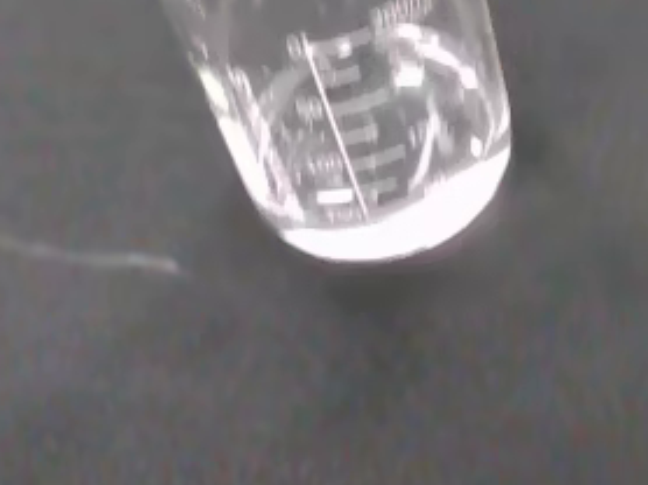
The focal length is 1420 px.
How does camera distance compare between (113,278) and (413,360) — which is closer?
(413,360)

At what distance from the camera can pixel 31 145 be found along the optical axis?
37.5 centimetres

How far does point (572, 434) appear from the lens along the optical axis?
28.5 centimetres

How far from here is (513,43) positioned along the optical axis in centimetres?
35.5

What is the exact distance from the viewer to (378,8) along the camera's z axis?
27.5 centimetres

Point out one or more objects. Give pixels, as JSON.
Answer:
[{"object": "clear beaker", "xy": [313, 12]}]

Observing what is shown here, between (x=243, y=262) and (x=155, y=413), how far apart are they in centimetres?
4.2

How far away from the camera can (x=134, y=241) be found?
345mm

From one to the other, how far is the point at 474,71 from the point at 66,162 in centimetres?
11.8

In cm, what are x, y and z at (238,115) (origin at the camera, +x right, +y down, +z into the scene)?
(-1.8, -2.7, 30.1)

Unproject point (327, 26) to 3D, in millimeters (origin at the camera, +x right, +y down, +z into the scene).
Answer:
(1, -42, 274)

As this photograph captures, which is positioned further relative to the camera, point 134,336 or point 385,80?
point 134,336

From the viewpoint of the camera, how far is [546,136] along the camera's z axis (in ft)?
1.09

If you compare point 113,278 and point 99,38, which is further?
point 99,38

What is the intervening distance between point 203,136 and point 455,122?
3.14 inches

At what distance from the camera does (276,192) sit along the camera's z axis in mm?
317

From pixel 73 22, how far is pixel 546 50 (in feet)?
0.45

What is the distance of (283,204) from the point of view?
0.32 m
